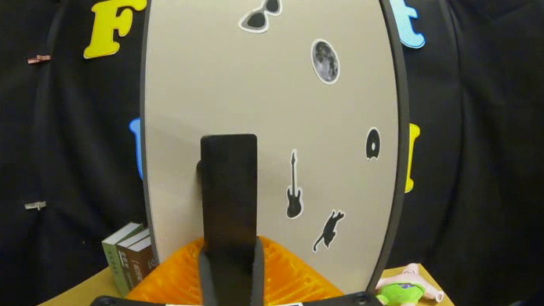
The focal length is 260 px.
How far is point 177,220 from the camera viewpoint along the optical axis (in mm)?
139

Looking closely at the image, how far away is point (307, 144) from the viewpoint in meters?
0.206

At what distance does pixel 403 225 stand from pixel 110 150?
41.68 inches

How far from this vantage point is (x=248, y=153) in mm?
131

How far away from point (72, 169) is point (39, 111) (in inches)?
9.59

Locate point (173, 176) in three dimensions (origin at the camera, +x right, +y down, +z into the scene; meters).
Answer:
(-0.056, 0.016, 0.134)

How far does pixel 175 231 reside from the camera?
0.138 metres

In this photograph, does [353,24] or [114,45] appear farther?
[114,45]

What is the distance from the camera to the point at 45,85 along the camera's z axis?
0.525 m

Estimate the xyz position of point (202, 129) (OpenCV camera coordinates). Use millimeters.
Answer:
(-41, -15, 144)

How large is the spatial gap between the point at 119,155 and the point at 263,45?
655 mm

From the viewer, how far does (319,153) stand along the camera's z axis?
0.709 feet

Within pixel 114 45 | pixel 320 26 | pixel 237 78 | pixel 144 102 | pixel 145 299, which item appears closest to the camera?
pixel 145 299

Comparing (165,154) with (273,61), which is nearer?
(165,154)

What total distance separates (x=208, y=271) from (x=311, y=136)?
143 mm

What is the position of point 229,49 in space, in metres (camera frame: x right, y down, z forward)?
(-0.027, -0.077, 0.150)

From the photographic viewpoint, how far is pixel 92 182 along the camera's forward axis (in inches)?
24.09

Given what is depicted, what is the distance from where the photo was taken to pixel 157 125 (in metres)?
0.124

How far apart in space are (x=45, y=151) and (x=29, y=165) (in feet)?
0.267

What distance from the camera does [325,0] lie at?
0.213 meters

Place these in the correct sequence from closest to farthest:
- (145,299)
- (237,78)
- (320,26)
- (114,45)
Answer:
(145,299) → (237,78) → (320,26) → (114,45)

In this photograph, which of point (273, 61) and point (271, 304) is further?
point (273, 61)

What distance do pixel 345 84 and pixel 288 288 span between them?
0.209 meters
